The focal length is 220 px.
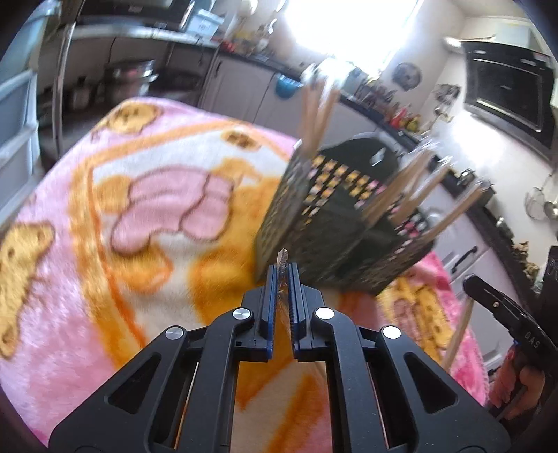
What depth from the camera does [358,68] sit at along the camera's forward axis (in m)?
1.511

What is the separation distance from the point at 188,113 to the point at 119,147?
0.787ft

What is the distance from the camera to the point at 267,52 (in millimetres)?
1434

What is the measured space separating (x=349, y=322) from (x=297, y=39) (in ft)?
7.069

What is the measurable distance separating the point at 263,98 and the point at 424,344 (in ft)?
4.980

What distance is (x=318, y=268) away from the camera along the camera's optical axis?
0.677 ft

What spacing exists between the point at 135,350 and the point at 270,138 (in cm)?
51.3

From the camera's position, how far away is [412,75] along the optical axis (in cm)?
139.2

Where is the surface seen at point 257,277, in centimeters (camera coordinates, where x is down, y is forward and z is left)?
(5.4, 20.8, 2.0)

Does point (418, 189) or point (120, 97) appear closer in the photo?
point (418, 189)

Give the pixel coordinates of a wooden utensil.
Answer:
(281,257)

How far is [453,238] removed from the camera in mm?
580

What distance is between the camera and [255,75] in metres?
1.192

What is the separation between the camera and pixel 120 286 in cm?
14.3

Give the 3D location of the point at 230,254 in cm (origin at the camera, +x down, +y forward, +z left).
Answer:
(3.4, 21.9, 5.0)

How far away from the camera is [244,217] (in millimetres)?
269

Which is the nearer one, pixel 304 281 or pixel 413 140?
pixel 304 281

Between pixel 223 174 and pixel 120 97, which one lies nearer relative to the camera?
pixel 223 174

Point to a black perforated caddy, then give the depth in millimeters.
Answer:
(328, 223), 164 millimeters
